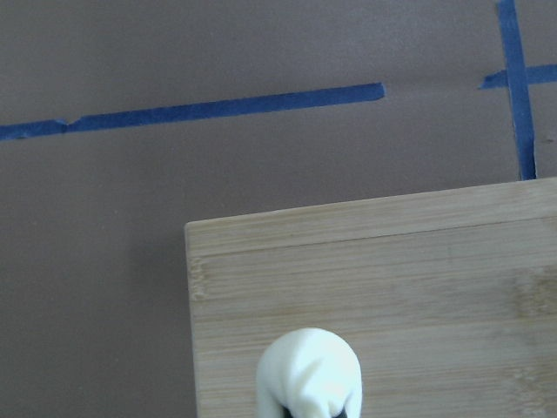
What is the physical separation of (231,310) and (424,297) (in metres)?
0.097

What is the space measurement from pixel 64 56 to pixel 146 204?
114mm

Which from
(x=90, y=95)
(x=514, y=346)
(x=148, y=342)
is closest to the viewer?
(x=514, y=346)

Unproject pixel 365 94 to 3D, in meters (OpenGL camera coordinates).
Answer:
(0.050, 0.066, -0.234)

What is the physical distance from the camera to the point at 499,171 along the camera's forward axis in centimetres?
22.0

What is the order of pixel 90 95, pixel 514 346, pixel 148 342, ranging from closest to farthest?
pixel 514 346
pixel 148 342
pixel 90 95

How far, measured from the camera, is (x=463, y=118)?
8.88 inches

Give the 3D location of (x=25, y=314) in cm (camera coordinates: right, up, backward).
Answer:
(-15.3, -6.4, -24.1)

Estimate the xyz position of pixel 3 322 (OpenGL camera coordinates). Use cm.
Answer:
(-16.7, -7.0, -24.2)

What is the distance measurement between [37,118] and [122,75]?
0.201ft

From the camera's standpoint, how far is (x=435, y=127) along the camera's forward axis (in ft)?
0.744

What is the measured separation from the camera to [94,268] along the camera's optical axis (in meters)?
0.240

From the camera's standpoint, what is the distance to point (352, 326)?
0.661ft

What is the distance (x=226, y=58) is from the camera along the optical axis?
0.808 feet

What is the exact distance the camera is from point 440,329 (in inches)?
7.74

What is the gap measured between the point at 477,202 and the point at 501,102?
0.065 meters

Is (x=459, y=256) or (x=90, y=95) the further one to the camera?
(x=90, y=95)

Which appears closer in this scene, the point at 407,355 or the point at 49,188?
the point at 407,355

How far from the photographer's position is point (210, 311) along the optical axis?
0.211 meters

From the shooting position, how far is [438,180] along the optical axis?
0.223 meters

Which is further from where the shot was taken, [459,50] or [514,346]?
[459,50]

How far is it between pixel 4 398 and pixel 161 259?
12.5 cm

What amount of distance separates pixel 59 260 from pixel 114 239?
37mm
